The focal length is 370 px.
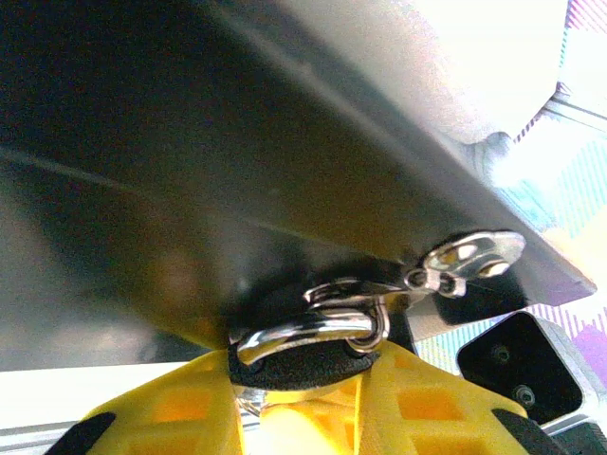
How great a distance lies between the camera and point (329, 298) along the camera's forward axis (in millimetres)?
69

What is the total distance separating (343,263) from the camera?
66mm

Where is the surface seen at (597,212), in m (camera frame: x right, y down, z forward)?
(0.493, -0.026, 0.605)

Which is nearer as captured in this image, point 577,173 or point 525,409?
point 525,409

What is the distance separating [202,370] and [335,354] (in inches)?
1.10

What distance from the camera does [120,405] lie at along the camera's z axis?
64 mm

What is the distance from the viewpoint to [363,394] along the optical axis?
2.84 inches

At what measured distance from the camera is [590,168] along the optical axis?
63.0cm

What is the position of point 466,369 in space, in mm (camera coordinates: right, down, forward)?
(74, 62, 163)

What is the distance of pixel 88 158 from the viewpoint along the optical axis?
0.039 metres

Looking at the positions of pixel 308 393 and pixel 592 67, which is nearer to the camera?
pixel 308 393

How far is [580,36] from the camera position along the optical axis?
526mm

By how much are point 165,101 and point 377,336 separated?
2.27 inches

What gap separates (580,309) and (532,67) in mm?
375

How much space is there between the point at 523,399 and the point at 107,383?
34.2cm

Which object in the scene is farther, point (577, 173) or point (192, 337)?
point (577, 173)

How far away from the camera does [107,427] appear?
0.192 feet

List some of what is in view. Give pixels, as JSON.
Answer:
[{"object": "metal hasp", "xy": [470, 254]}]
